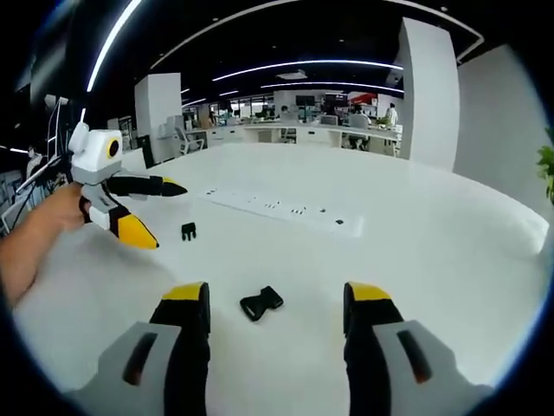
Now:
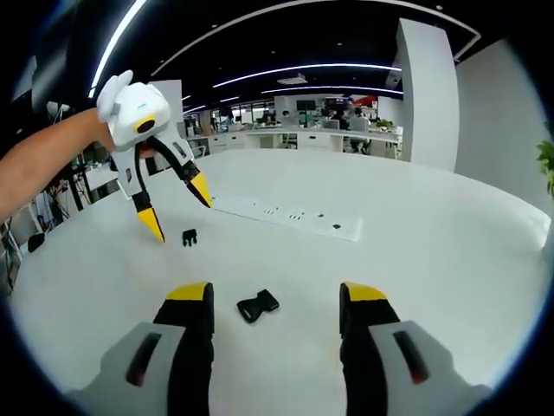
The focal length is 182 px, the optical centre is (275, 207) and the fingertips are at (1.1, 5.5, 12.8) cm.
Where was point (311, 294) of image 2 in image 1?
[314, 291]
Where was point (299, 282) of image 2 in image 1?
[302, 279]
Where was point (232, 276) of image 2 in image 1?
[233, 273]
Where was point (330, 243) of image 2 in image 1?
[331, 239]
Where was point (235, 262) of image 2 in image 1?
[235, 257]
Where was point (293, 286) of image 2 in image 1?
[296, 282]
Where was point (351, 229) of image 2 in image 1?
[352, 225]
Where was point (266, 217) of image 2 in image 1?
[267, 212]
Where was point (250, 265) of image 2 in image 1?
[252, 261]
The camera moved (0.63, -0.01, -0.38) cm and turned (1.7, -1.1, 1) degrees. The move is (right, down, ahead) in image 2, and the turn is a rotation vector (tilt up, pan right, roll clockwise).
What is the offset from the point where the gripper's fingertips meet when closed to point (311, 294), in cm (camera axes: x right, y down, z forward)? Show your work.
Same point in image 1: (314, 291)
Lens distortion: small
Without the rotation = (314, 291) rotated by (-1.7, 1.1, -1) degrees = (320, 297)
Parallax in x = 320 - 311 = 9 px, too small to triangulate
Depth ≈ 13.7 cm
Right of the camera ≈ 2.9 cm
Down from the camera ≈ 7.2 cm
From the fingertips = (right, down, depth) - fingertips = (2.9, 7.2, 13.7) - (1.1, 5.5, 12.8) = (1.8, 1.7, 0.9) cm
Would the fingertips close on that exact spot? maybe
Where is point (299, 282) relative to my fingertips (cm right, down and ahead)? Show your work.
Same point in image 1: (302, 279)
Lens distortion: small
Without the rotation = (302, 279) rotated by (-1.7, 1.1, -1) degrees = (307, 285)
Parallax in x = 307 - 299 = 8 px, too small to triangulate
Depth ≈ 14.9 cm
Right of the camera ≈ 2.1 cm
Down from the camera ≈ 6.6 cm
From the fingertips = (right, down, depth) - fingertips = (2.1, 6.6, 14.9) - (1.1, 5.5, 12.8) = (1.0, 1.1, 2.1) cm
Would the fingertips close on that exact spot? no
